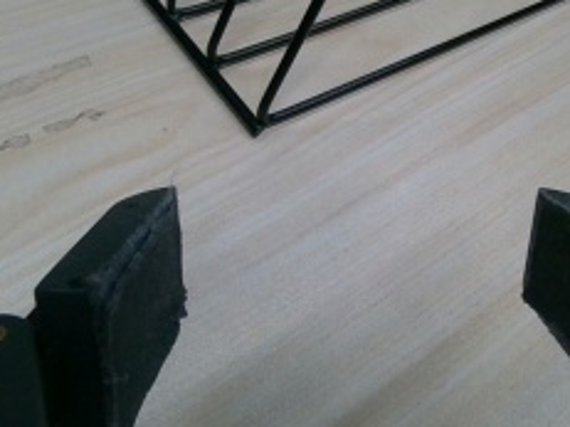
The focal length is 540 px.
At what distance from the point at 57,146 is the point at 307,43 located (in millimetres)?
98

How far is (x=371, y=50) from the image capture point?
0.204 m

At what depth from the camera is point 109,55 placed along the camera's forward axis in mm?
192

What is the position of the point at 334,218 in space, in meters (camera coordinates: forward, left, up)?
(0.160, -0.015, -0.001)

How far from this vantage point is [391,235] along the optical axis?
158 millimetres

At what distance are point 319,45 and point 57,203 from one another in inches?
4.34

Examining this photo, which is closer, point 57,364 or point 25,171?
point 57,364

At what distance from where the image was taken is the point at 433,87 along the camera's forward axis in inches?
7.63

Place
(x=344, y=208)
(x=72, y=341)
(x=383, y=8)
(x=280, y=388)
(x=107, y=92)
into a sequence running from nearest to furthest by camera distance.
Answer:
(x=72, y=341) → (x=280, y=388) → (x=344, y=208) → (x=107, y=92) → (x=383, y=8)

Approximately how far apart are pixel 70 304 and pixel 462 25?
0.201m

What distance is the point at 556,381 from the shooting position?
5.35 inches

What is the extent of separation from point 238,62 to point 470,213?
0.321 feet

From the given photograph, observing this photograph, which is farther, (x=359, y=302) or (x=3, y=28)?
(x=3, y=28)

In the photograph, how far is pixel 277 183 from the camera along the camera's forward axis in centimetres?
16.5

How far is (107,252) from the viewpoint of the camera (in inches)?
2.87

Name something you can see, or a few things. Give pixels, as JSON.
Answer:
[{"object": "wire rack", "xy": [341, 6]}]

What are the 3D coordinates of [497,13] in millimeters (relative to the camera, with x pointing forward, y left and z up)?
(222, -91, 86)

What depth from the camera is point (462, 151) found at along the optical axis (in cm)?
17.7
